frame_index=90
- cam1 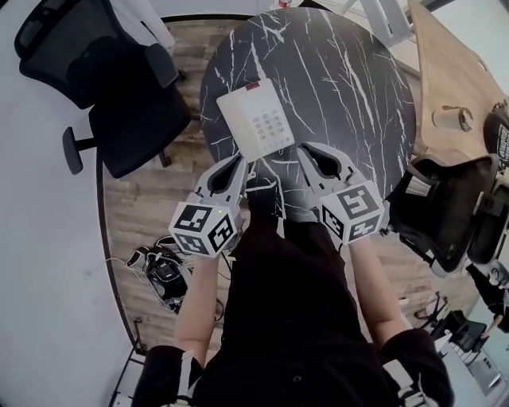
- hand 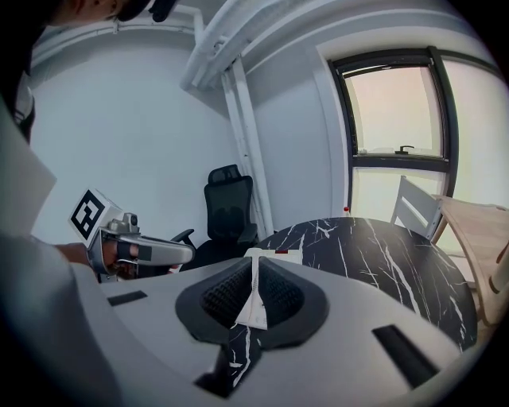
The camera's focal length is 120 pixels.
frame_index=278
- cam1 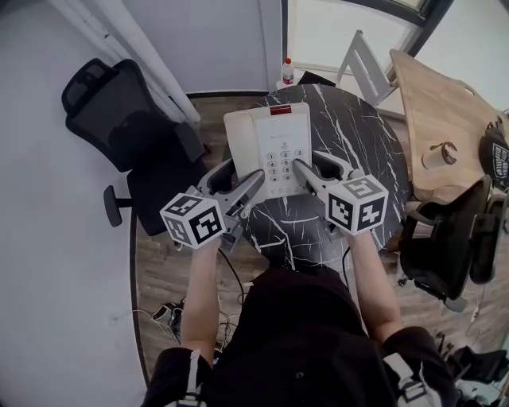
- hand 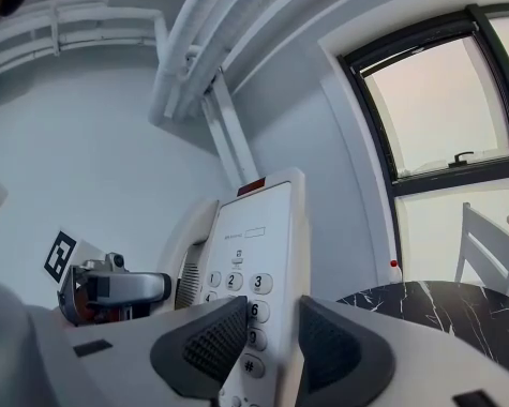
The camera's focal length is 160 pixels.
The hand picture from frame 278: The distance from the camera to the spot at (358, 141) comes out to 67.4 cm.
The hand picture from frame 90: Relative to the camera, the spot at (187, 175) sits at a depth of 107.1 cm.
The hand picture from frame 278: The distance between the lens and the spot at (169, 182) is 121.1 cm.
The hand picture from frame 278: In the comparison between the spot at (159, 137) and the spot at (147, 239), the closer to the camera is the spot at (147, 239).
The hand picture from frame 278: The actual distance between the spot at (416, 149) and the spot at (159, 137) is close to 182.5 cm.
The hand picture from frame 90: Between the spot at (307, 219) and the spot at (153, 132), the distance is 166.7 cm.
